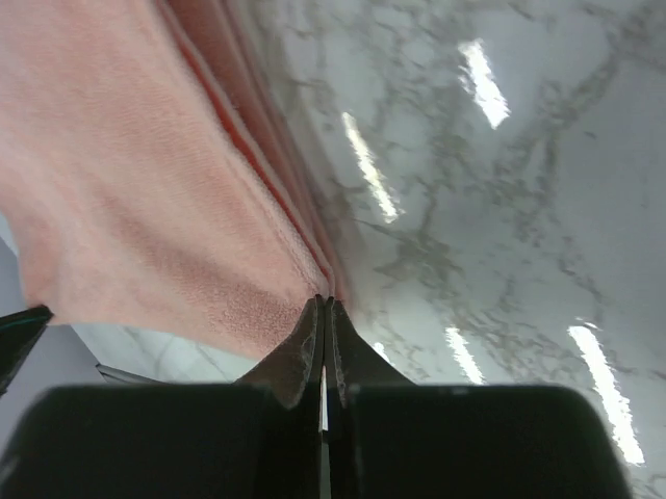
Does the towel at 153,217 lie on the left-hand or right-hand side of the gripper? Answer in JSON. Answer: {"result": "left"}
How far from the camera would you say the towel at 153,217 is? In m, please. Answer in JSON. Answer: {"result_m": 0.212}
